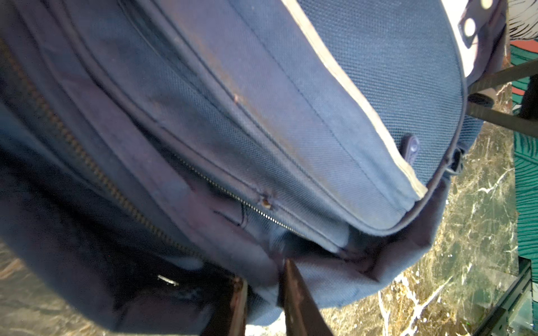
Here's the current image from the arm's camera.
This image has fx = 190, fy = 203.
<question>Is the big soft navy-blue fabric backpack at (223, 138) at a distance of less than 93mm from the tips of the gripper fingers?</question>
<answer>Yes</answer>
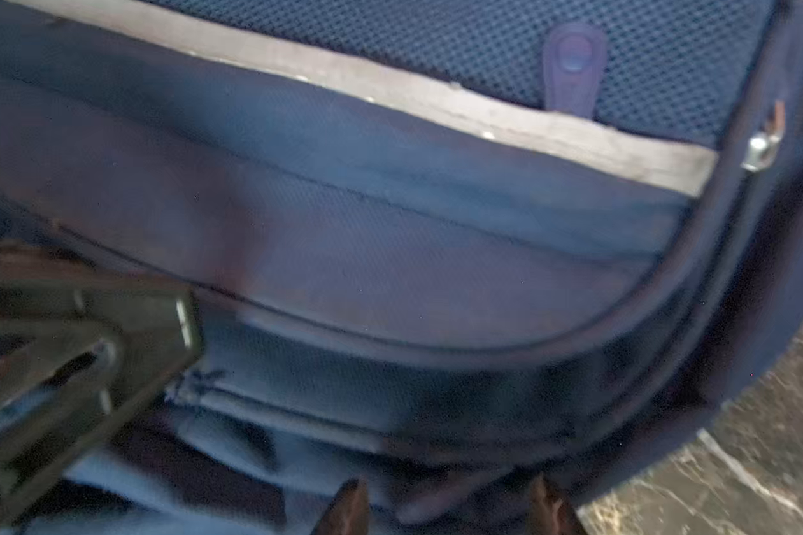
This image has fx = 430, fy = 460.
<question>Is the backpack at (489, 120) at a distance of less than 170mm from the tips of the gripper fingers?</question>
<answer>Yes</answer>
